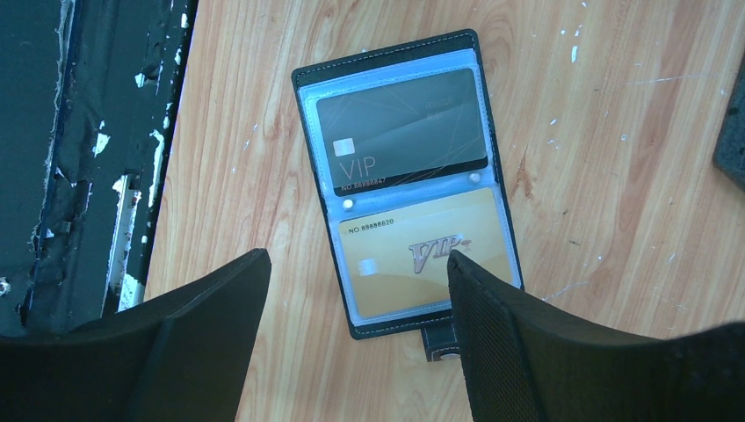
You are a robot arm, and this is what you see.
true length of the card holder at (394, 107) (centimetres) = 16
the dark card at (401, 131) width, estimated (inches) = 2
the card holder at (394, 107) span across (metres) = 0.10
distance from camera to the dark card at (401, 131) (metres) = 0.20
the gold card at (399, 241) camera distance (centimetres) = 20
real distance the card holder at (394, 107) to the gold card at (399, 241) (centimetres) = 7
